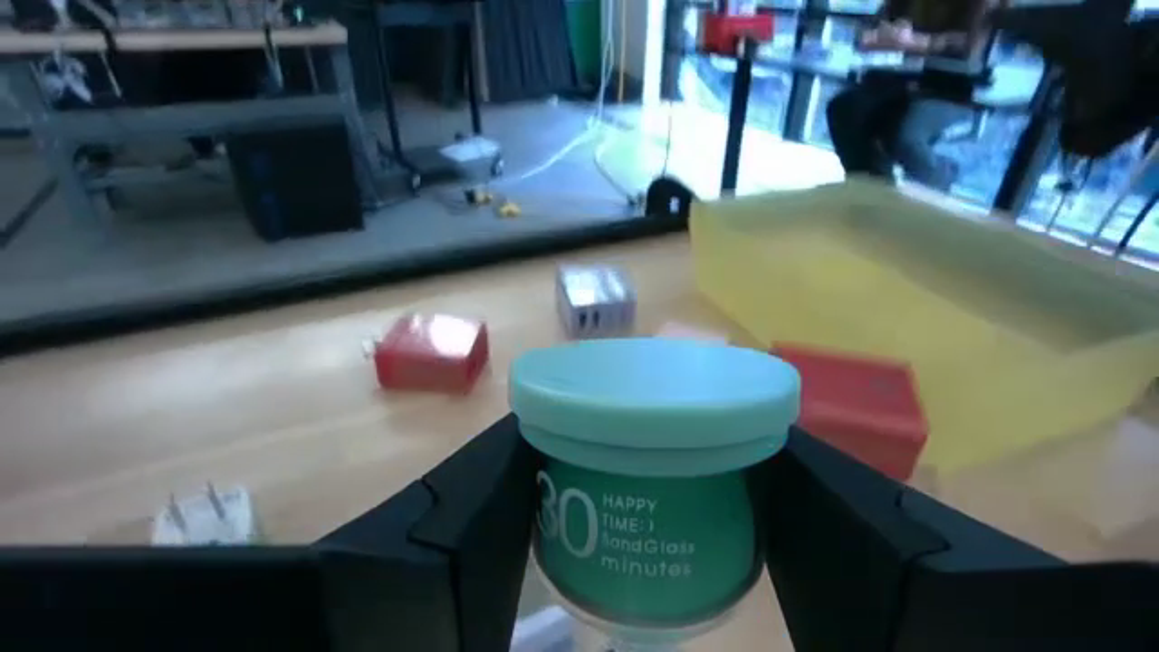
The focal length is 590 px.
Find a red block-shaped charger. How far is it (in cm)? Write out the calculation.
Location: (431, 354)
Edge pixels: (375, 349), (487, 355)
Size in pixels = sqrt((487 - 375)**2 + (355 - 349)**2) = 112 px
Physical size ~ 6.6 cm
Depth = focal length * physical size / size in pixels = 590 * 6.6 / 112 = 34.8 cm
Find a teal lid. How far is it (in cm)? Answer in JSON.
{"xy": [641, 406], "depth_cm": 7.5}
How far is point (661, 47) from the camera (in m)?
4.717
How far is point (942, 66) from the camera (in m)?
1.654
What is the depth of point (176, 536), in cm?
21.2
